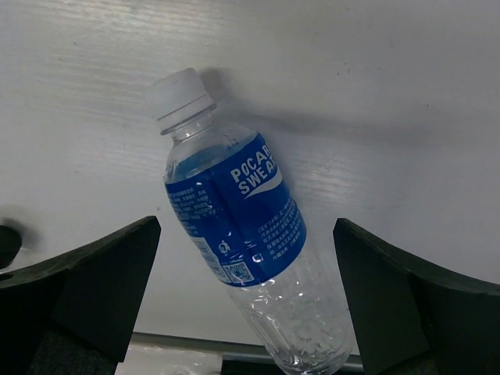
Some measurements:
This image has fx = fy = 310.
> How far do I need to slide sideways to line up with the blue-labelled bottle?
left by 0.4 centimetres
> Robot, how far forward along the approach axis is the blue-labelled bottle from your fingertips?
0.6 centimetres
